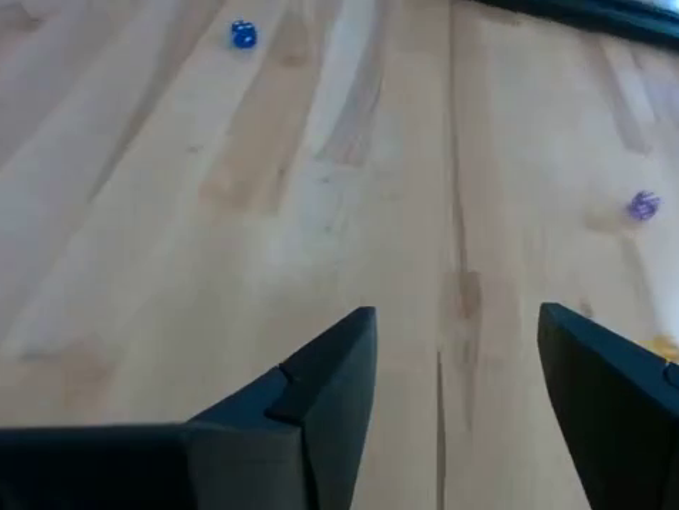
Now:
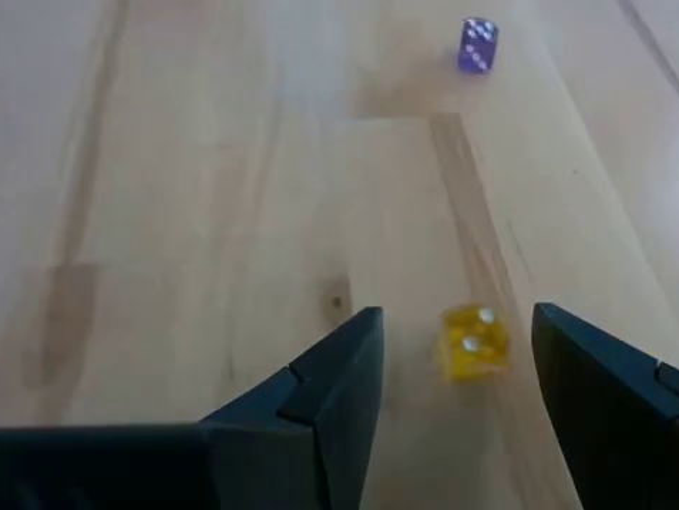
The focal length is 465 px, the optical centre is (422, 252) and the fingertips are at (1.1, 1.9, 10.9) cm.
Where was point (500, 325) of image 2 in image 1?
out of view
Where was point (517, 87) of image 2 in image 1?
[663, 231]
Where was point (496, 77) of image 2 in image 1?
[651, 223]
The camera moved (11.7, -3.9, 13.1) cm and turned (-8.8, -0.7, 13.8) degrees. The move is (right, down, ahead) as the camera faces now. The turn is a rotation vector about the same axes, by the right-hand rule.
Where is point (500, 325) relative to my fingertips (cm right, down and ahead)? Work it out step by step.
Match in image 1: out of view, so can't triangulate
Depth ~ 11.6 cm
Right of the camera = (x - centre x) * depth / focal length = (500 - 422) * 11.6 / 465 = 1.9 cm
Down from the camera = (y - centre y) * depth / focal length = (325 - 252) * 11.6 / 465 = 1.8 cm
From the fingertips = (right, down, depth) - fingertips = (1.9, 1.8, 11.6) - (1.1, 1.9, 10.9) = (0.8, -0.1, 0.7) cm
Would the fingertips close on that exact spot? maybe
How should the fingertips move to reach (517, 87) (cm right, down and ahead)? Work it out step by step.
Match in image 1: (663, 231)
Lens distortion: small
With the camera's turn undone = (663, 231) rotated by (8.8, 0.7, -13.8) degrees = (656, 98)
Parallax in x = 656 - 517 = 139 px
Pixels from centre = 656 - 422 = 234 px
Depth = (focal length * move right - pixels from centre * move ahead) / parallax = (465 * 11.7 - 234 * 13.1) / 139 = (5440.5 - 3065.4) / 139 = 2375.1 / 139 = 17.1 cm
Right of the camera = (x - centre x) * depth / focal length = (517 - 422) * 17.1 / 465 = 3.5 cm
Down from the camera = (y - centre y) * depth / focal length = (87 - 252) * 17.1 / 465 = -6.1 cm
From the fingertips = (right, down, depth) - fingertips = (3.5, -6.1, 17.1) - (1.1, 1.9, 10.9) = (2.4, -8.0, 6.2) cm
Would the fingertips close on that exact spot? no
